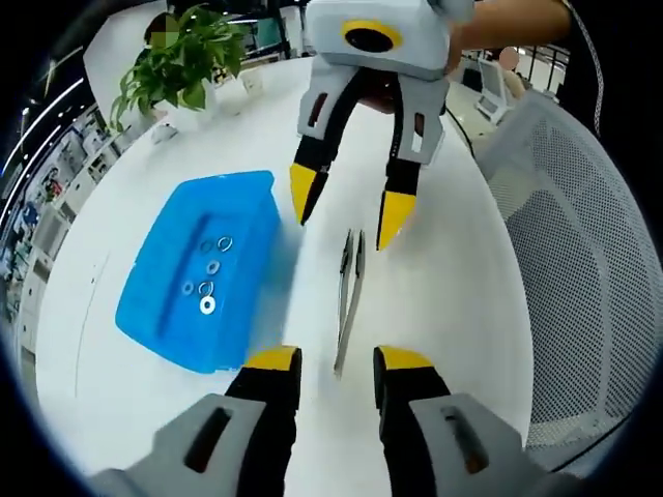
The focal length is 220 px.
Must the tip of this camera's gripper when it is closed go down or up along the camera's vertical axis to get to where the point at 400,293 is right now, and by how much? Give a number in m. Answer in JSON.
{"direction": "up", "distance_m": 0.023}

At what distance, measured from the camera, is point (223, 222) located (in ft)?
0.729

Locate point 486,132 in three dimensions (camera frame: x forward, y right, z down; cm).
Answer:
(155.7, 150.1, -116.7)

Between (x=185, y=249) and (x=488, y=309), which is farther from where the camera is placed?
(x=185, y=249)

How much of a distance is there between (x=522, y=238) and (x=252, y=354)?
0.342 metres

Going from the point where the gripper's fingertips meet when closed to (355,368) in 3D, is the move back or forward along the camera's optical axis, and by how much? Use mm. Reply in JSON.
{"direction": "forward", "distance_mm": 23}

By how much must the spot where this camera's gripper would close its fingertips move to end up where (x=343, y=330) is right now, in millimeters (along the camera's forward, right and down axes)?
(39, 2, 2)

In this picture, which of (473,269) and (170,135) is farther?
(170,135)

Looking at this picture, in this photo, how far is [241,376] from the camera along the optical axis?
7.4cm

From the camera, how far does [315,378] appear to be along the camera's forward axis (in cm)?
13.6

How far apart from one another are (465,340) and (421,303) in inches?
1.95

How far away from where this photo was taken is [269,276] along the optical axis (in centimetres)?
18.4

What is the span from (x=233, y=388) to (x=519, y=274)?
0.247 metres

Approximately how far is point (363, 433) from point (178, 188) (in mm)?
280

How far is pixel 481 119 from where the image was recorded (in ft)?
4.988

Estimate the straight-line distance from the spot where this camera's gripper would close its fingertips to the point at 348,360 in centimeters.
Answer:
3.4

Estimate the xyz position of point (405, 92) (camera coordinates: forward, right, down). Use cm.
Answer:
(10.7, 4.4, -9.9)

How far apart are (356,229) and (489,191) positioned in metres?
0.191

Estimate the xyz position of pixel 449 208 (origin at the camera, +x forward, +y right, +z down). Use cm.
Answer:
(21.4, 12.4, -4.4)

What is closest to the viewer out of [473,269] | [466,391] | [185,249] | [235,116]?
[466,391]

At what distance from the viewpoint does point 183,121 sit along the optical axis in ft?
1.382

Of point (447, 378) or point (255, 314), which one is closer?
point (447, 378)

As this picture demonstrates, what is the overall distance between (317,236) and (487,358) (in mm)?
187

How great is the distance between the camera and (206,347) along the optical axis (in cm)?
14.6

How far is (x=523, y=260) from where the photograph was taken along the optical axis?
0.691 feet

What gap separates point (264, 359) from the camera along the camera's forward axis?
0.090 m

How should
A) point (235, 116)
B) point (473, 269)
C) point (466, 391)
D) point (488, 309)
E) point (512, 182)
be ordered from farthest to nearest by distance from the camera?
point (235, 116) → point (512, 182) → point (473, 269) → point (488, 309) → point (466, 391)
